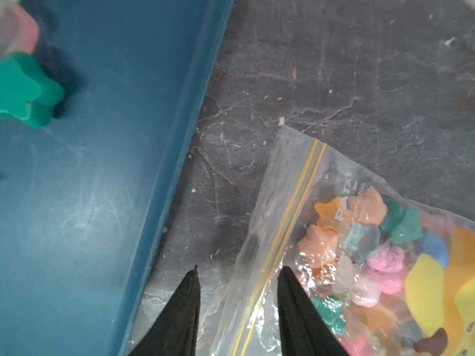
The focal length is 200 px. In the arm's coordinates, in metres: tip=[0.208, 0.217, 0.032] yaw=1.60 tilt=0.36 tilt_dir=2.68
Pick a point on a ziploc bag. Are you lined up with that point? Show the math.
Ziploc bag: at (412, 278)
Where the gripper would land: (231, 257)
Offset right in the image ≈ 0.106 m
Offset up in the image ≈ -0.010 m
Image right, in the arm's axes = (cos(yaw), sin(yaw)) = (cos(1.60), sin(1.60)) = (-0.029, 1.000)
Image up, in the arm's axes = (-sin(yaw), cos(yaw)) = (-1.000, -0.029)
Move = offset right * image right + offset up * image up = 0.106 * (-0.029, 1.000) + (-0.010) * (-1.000, -0.029) = (0.007, 0.106) m
New position = tip + move = (0.208, 0.217) + (0.007, 0.106) = (0.215, 0.323) m
Distance to move = sqrt(0.007^2 + 0.106^2) = 0.106 m
Lined up (within 0.02 m)? 0.106 >= 0.02, so no
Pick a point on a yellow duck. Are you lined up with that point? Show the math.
Yellow duck: at (466, 299)
Where the gripper would land: (231, 257)
Offset right in the image ≈ 0.143 m
Offset up in the image ≈ -0.025 m
Image right, in the arm's axes = (cos(yaw), sin(yaw)) = (cos(1.60), sin(1.60)) = (-0.029, 1.000)
Image up, in the arm's axes = (-sin(yaw), cos(yaw)) = (-1.000, -0.029)
Move = offset right * image right + offset up * image up = 0.143 * (-0.029, 1.000) + (-0.025) * (-1.000, -0.029) = (0.021, 0.144) m
New position = tip + move = (0.208, 0.217) + (0.021, 0.144) = (0.229, 0.361) m
Distance to move = sqrt(0.021^2 + 0.144^2) = 0.146 m
Lined up (within 0.02 m)? 0.146 >= 0.02, so no
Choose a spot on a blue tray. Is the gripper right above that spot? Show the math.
Blue tray: at (62, 211)
Where the gripper would land: (231, 257)
Offset right in the image ≈ -0.081 m
Offset up in the image ≈ 0.031 m
Image right, in the arm's axes = (cos(yaw), sin(yaw)) = (cos(1.60), sin(1.60)) = (-0.029, 1.000)
Image up, in the arm's axes = (-sin(yaw), cos(yaw)) = (-1.000, -0.029)
Move = offset right * image right + offset up * image up = -0.081 * (-0.029, 1.000) + 0.031 * (-1.000, -0.029) = (-0.029, -0.082) m
New position = tip + move = (0.208, 0.217) + (-0.029, -0.082) = (0.179, 0.135) m
Distance to move = sqrt((-0.029)^2 + (-0.082)^2) = 0.087 m
Lined up (within 0.02 m)? 0.087 >= 0.02, so no
